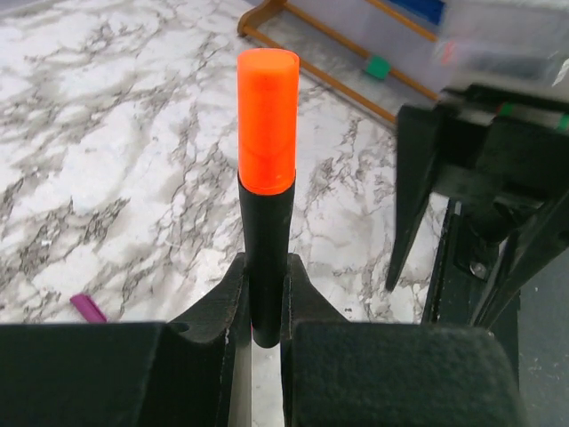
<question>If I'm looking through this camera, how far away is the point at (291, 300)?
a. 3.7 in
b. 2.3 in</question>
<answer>a.</answer>
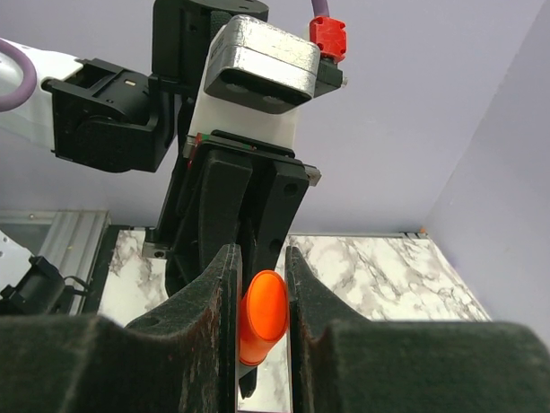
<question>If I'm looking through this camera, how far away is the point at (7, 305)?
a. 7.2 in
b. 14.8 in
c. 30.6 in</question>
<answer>b.</answer>
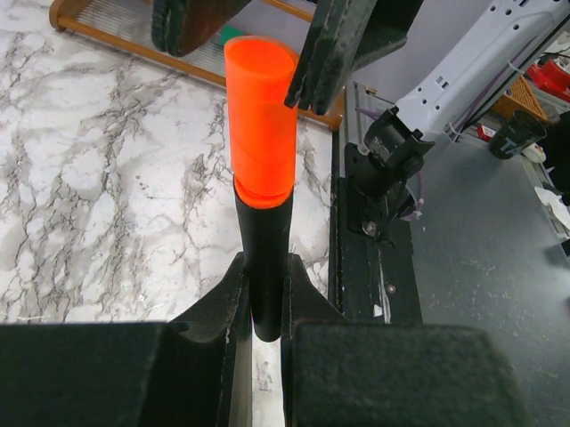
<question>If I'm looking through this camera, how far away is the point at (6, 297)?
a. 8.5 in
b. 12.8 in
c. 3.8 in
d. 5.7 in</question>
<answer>b.</answer>
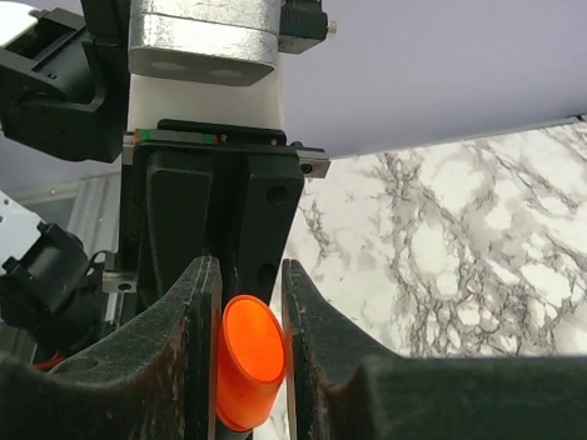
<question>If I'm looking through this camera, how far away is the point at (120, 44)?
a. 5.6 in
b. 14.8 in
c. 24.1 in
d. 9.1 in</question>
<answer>d.</answer>
